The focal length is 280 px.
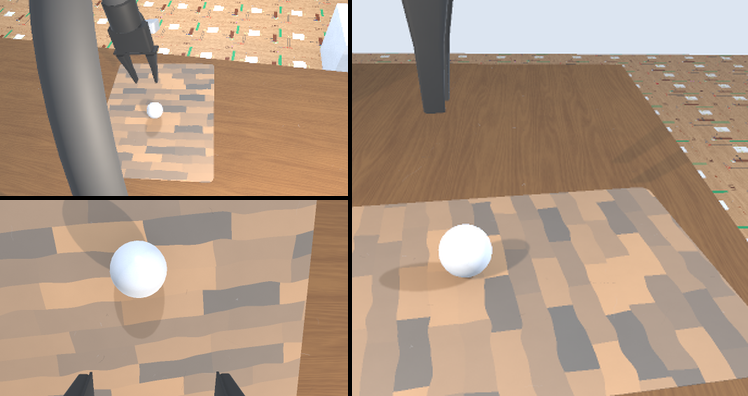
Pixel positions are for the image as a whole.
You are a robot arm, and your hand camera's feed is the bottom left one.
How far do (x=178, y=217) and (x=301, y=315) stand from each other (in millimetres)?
154

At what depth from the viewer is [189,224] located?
225 millimetres

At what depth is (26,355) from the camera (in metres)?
0.240

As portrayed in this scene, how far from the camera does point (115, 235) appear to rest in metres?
0.218

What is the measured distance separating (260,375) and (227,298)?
9.5 centimetres

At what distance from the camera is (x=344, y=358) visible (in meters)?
0.300

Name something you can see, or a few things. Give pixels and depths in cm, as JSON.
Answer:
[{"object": "ball", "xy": [138, 269], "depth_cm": 18.8}]

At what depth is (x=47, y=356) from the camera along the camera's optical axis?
24.4 cm

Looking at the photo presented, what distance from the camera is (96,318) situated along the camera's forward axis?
239 mm

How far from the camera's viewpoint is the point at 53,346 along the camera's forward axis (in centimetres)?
24.2

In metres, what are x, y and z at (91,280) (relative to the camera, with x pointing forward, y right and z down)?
(0.228, -0.068, -0.014)

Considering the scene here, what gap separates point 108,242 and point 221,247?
0.094 m

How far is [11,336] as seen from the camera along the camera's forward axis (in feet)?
0.762

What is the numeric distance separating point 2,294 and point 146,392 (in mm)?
156

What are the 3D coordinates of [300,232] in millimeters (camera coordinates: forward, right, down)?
(243, 109, -57)
